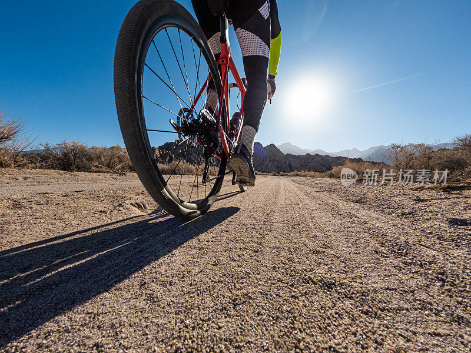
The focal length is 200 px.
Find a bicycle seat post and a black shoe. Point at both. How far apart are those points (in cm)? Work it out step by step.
Bicycle seat post: pixel (224, 29), depth ~ 79.7 cm
Black shoe: pixel (243, 166), depth ~ 78.1 cm
Gap in the image plane ~ 54.2 cm
Depth gap = 79.7 - 78.1 = 1.6 cm
Distance = sqrt(gap in the image plane**2 + depth gap**2) = sqrt(54.2**2 + 1.6**2) = 54.2 cm
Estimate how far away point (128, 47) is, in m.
0.537
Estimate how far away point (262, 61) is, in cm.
80.8
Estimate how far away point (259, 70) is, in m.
0.812
